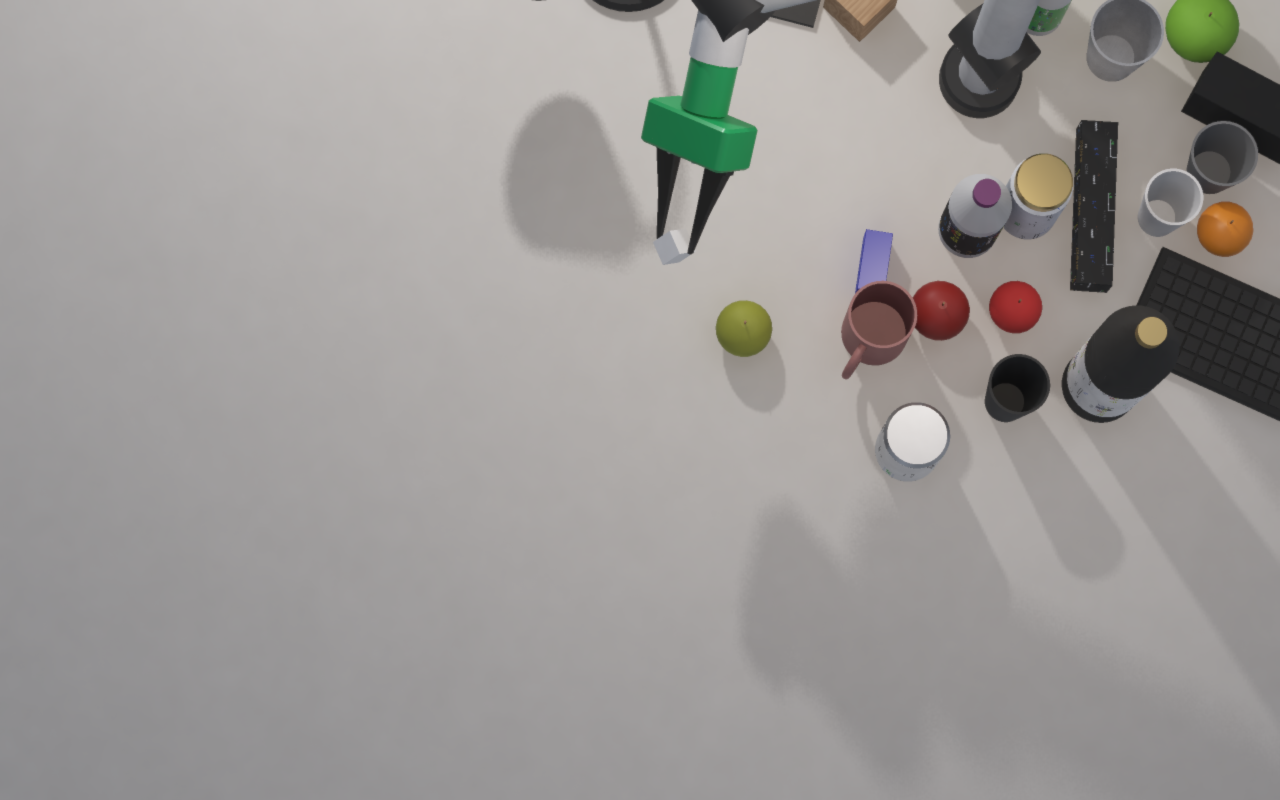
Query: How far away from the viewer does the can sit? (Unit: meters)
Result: 2.9 m
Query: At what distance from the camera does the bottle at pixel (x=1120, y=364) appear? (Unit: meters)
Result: 2.7 m
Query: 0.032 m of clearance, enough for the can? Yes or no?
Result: no
